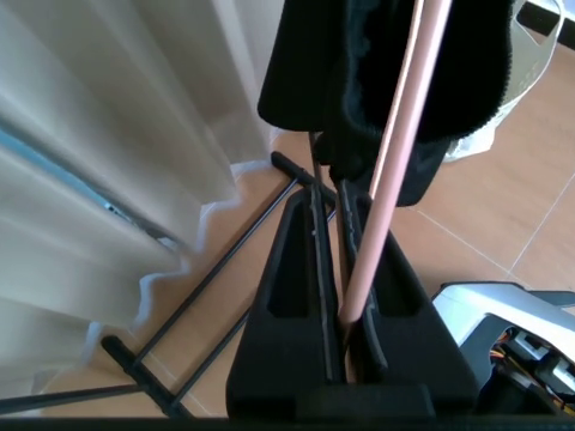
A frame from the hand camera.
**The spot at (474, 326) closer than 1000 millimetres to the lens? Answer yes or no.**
yes

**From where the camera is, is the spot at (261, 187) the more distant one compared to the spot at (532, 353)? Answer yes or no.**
yes

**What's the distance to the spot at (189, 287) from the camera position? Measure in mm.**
1228 millimetres

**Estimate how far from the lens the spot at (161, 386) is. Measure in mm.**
1117 millimetres

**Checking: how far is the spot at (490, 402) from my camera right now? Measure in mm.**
823 millimetres

